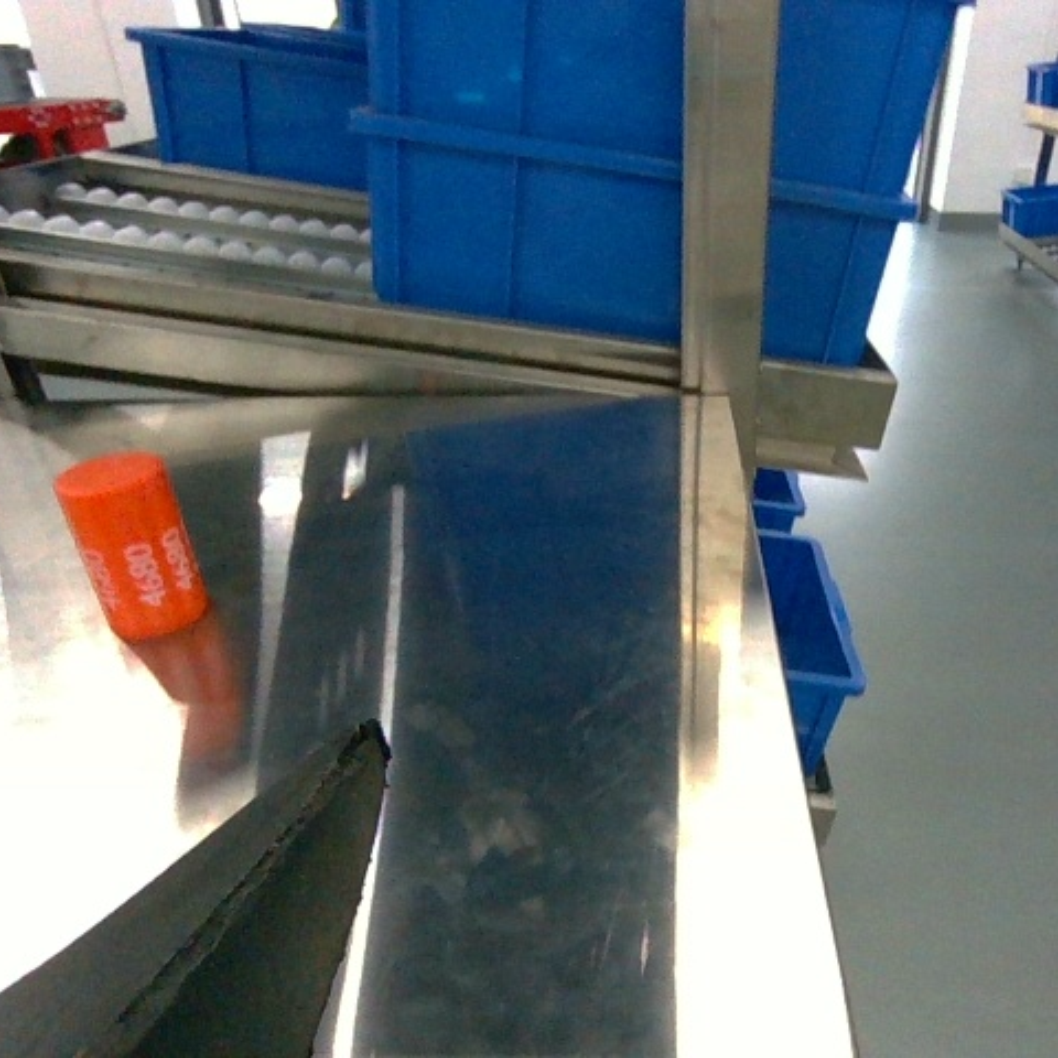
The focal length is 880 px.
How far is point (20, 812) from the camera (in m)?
0.342
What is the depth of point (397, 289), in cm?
80.0
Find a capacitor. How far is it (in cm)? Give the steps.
Location: (135, 549)
Opposite edges: (103, 457), (164, 639)
Apparent size = sqrt((164 - 103)^2 + (639 - 457)^2) = 192 px
True size ≈ 9.4 cm
Distance = focal length * true size / apparent size = 880 * 9.4 / 192 = 43.1 cm
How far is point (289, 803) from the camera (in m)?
0.085
